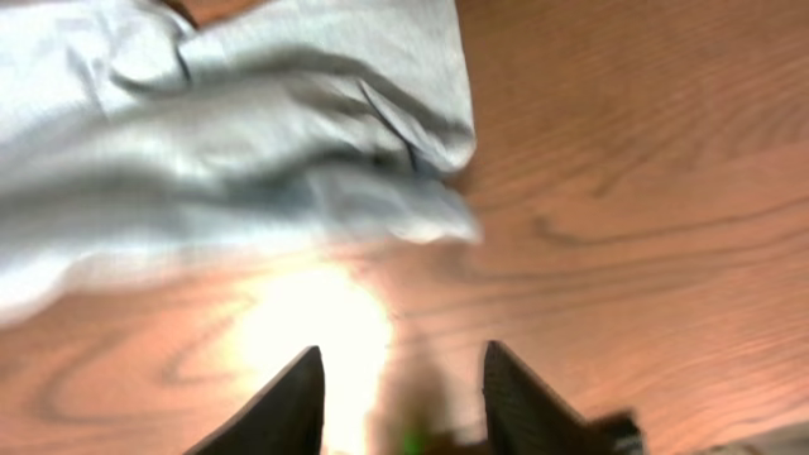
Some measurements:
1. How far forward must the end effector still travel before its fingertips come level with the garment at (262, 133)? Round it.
20 cm
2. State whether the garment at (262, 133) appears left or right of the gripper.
Left
